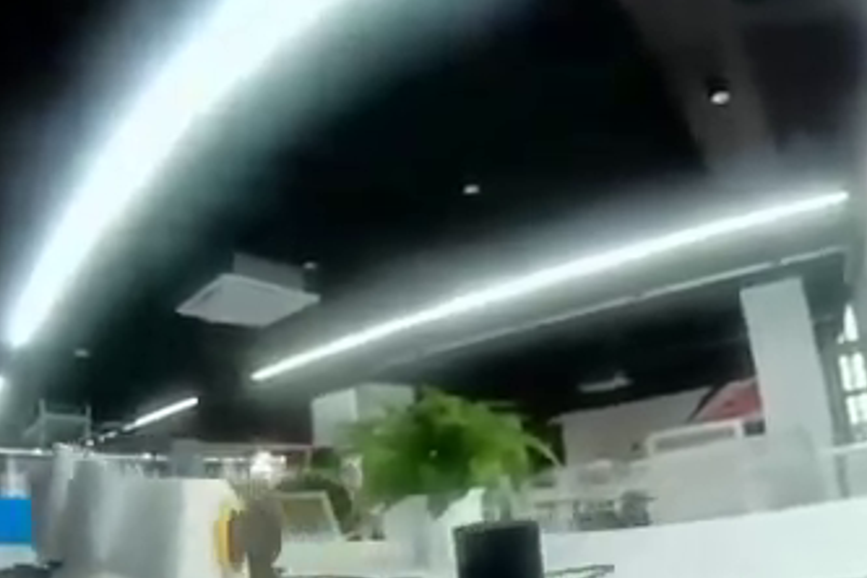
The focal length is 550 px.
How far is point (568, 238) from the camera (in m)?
3.75
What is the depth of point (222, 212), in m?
2.89
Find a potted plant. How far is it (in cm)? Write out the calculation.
Pixel: (446, 459)
Edge pixels: (382, 514), (498, 410)
Size in the image = sqrt((498 - 382)**2 + (514 - 410)**2) = 156 px
Real size ~ 27.3 cm
Distance = focal length * real size / size in the image = 550 * 27.3 / 156 = 96.2 cm
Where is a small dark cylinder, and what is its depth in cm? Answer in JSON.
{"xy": [498, 555], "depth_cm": 18.6}
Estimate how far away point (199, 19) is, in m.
1.57
